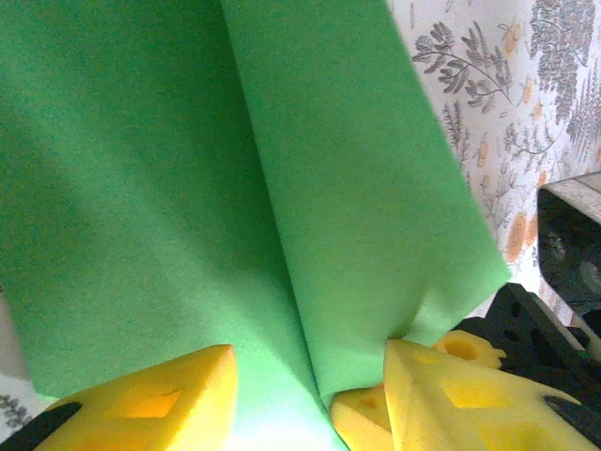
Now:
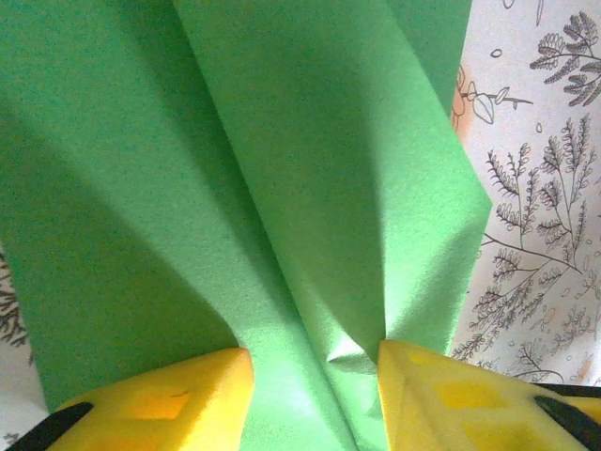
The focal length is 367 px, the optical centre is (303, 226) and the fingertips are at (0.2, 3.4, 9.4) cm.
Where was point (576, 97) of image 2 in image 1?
[447, 86]
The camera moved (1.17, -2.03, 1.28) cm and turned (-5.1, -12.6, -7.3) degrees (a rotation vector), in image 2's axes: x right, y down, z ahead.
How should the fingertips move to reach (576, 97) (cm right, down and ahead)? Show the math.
In image 1: (447, 86)
Lens distortion: small
Without the rotation = (447, 86) rotated by (5.1, 12.6, 7.3) degrees = (582, 54)
Parallax in y = 54 - 97 = -43 px
Pixels from centre = 54 - 226 = -172 px
Depth = (focal length * move down - pixels from centre * move ahead) / parallax = (367 * (-2.03) - (-172) * 1.28) / (-43) = (-745.01 - (-220.16)) / (-43) = -524.85 / (-43) = 12.2 cm
Right of the camera = (x - centre x) * depth / focal length = (576 - 303) * 12.2 / 367 = 9.1 cm
Down from the camera = (y - centre y) * depth / focal length = (97 - 226) * 12.2 / 367 = -4.3 cm
Offset = (right, down, depth) - fingertips = (9.1, -4.3, 12.2) - (0.2, 3.4, 9.4) = (8.9, -7.7, 2.8) cm
Between the fingers? no
